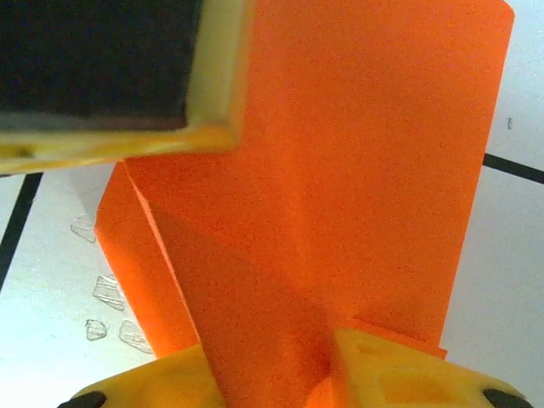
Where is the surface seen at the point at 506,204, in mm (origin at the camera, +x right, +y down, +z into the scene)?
(70, 0, 116)

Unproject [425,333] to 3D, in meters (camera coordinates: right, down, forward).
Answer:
(0.042, 0.035, 0.107)

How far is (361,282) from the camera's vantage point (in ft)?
0.34

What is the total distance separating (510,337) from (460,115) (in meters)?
0.07

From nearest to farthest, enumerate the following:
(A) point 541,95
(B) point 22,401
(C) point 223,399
(C) point 223,399 → (B) point 22,401 → (A) point 541,95

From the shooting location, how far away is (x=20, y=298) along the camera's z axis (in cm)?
10.0

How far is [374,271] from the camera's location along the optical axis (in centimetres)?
10.5

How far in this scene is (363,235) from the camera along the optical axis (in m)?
0.11

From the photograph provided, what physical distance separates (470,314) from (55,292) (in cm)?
11.1

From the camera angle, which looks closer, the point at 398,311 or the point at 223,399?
the point at 223,399

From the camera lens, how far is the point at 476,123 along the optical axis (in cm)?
11.6

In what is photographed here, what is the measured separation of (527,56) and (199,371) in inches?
5.18

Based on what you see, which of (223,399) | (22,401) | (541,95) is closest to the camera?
(223,399)

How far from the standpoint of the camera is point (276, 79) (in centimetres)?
10.8

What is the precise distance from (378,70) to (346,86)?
11 millimetres

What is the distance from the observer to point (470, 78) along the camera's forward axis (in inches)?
4.63

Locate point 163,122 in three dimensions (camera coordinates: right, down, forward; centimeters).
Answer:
(-0.9, -0.7, 3.3)

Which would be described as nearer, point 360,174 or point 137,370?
point 137,370

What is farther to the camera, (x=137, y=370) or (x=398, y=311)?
(x=398, y=311)

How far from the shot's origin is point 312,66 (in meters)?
0.11

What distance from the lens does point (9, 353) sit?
98 millimetres
